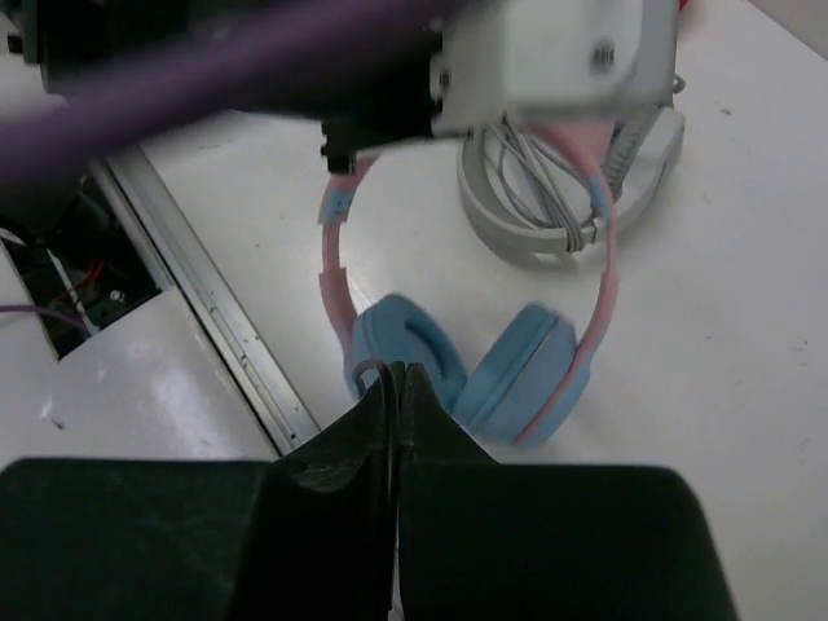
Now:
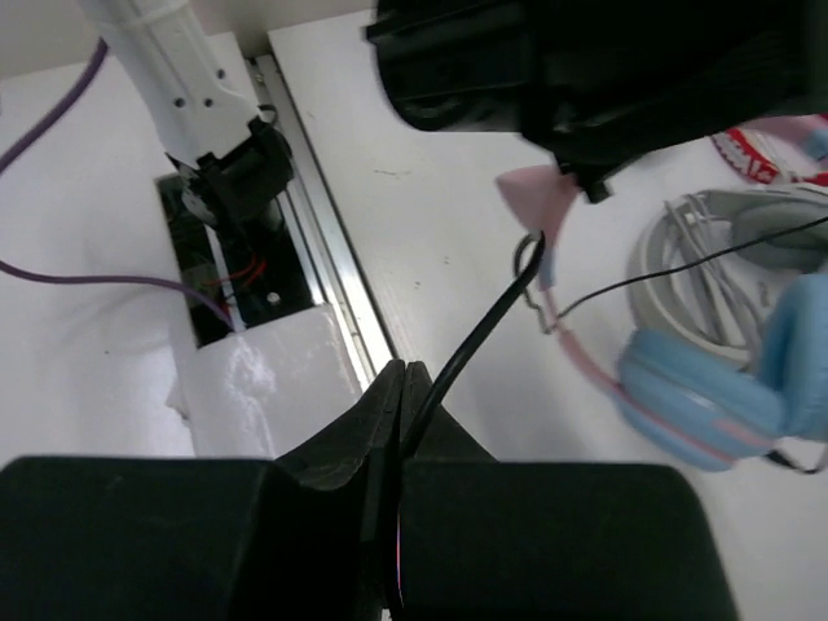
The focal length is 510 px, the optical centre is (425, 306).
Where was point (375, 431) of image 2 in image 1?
on the gripper
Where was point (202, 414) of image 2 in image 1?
[75, 419]
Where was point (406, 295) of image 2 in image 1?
[249, 260]
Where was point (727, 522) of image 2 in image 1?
[583, 394]
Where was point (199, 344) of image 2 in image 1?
[59, 356]
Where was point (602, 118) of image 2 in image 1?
moved
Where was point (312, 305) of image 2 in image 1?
[159, 292]
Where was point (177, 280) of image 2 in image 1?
[29, 303]
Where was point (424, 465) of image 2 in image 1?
on the gripper
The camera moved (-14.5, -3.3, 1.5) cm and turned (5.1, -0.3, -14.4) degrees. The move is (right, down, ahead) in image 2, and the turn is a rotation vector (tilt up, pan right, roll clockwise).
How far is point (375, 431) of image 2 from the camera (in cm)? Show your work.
In image 1: it moves with the camera, so can't triangulate
Depth ≈ 9.0 cm
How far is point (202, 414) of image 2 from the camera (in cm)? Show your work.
In image 1: (75, 419)
Lens distortion: small
Corrected for the turn = (75, 419) rotated by (-5.1, 0.3, 14.4) degrees = (50, 374)
Disparity in x = 50 − 202 = -152 px
Pixels from centre = 50 − 425 = -375 px
Depth = (focal length × move right − pixels from centre × move ahead) ÷ disparity = (510 × (-14.5) − (-375) × 1.5) ÷ (-152) = (-7395 − (-562.5)) ÷ (-152) = -6832.5 ÷ (-152) = 45.0 cm
